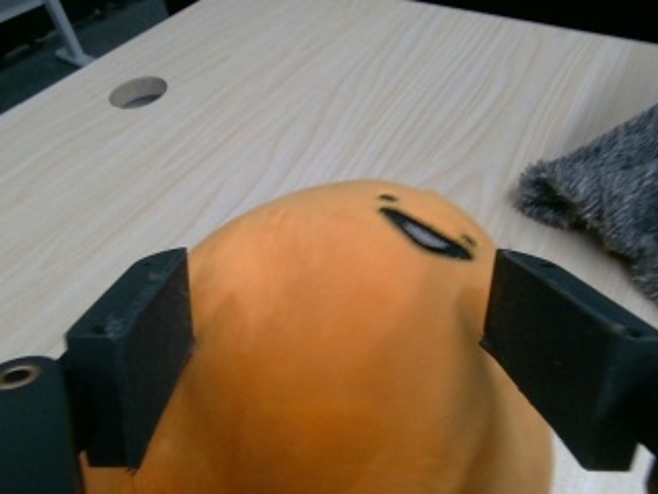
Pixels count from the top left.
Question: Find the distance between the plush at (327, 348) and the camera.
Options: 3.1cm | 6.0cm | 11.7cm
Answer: 11.7cm

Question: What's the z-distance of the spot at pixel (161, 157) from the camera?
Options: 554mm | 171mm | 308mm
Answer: 308mm

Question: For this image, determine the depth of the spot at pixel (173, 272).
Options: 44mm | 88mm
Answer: 88mm

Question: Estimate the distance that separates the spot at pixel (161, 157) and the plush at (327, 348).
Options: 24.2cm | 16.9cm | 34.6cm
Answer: 24.2cm

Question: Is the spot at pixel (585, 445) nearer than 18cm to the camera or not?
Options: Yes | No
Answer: Yes

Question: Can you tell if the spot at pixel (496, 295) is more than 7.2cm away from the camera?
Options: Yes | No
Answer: Yes

